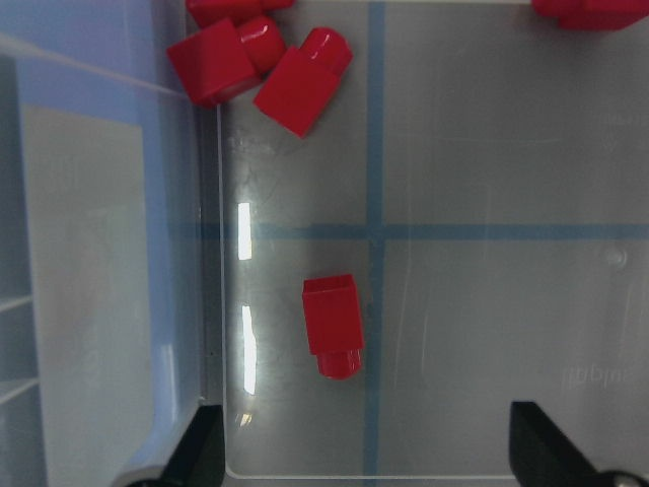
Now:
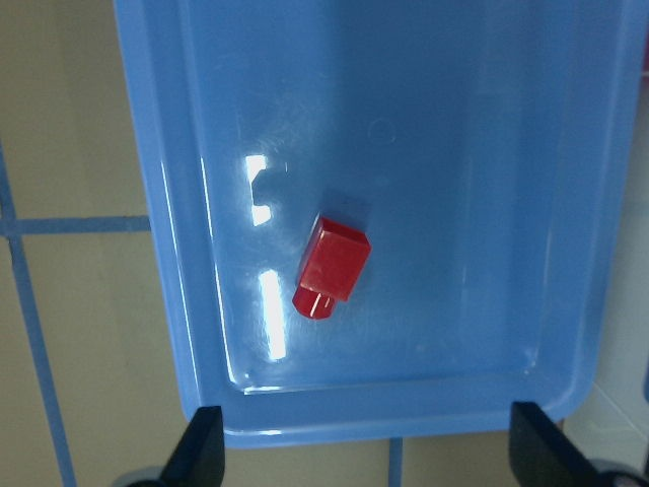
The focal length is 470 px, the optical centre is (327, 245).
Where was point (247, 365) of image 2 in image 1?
out of view
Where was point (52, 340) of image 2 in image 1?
out of view
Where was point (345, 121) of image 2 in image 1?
out of view
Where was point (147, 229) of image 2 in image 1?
out of view
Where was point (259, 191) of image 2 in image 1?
out of view
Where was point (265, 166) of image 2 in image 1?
out of view
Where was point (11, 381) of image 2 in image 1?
out of view
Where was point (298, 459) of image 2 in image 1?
out of view
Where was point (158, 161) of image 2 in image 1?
out of view
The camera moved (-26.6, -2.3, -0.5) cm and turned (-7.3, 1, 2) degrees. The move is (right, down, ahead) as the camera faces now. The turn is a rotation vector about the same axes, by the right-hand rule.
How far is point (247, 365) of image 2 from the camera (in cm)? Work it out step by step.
In image 1: out of view, so can't triangulate
Depth by eye ≈ 31.8 cm
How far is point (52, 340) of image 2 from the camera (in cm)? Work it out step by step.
In image 1: out of view, so can't triangulate
Depth by eye ≈ 30.7 cm
